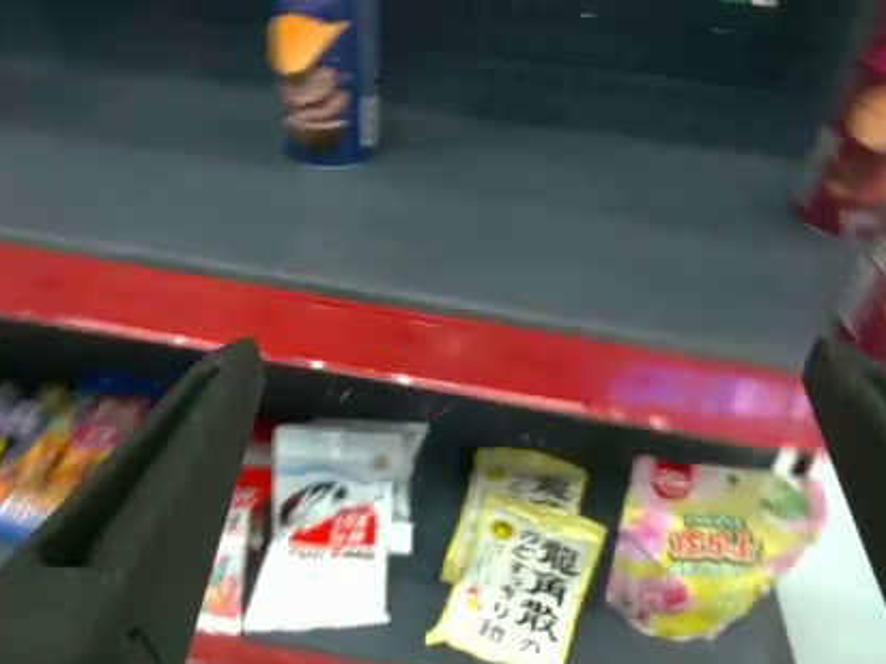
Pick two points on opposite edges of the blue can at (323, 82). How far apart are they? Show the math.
Physical size ≈ 6.5 cm
Endpoints: (281, 83), (378, 81)
Size in pixels = sqrt((378 - 281)^2 + (83 - 81)^2) = 97 px
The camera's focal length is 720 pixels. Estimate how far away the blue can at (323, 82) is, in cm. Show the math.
Depth = focal length * physical size / size in pixels = 720 * 6.5 / 97 = 48.2 cm
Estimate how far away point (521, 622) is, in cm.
69.2
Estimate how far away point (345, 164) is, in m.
0.512
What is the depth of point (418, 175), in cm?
51.6
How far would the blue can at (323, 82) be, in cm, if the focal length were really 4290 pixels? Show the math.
Depth = focal length * physical size / size in pixels = 4290 * 6.5 / 97 = 287.5 cm
